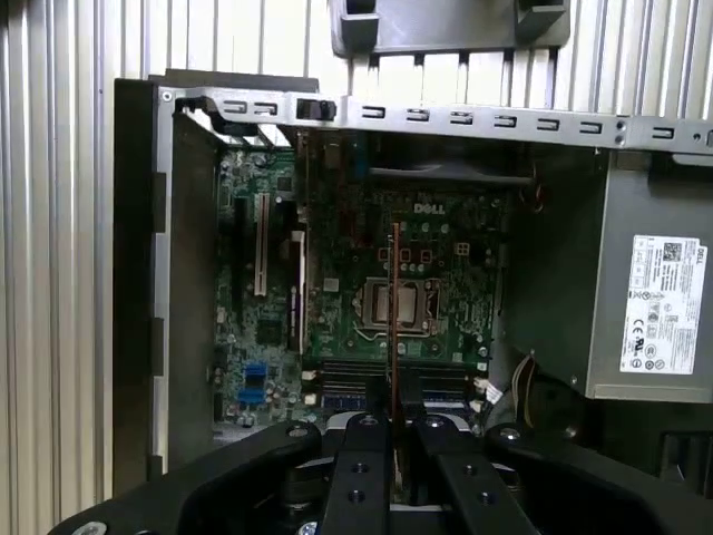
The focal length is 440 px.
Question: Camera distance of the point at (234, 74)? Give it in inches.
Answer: about 9.8 in

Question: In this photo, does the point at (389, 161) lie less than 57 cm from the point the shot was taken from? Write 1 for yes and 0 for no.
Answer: 1

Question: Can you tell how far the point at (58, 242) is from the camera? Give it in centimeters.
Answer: about 38.9 cm

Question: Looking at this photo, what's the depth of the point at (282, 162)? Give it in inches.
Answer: about 14.8 in

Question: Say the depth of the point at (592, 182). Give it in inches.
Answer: about 10.1 in

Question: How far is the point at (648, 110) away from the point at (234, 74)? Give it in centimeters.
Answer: about 35.6 cm

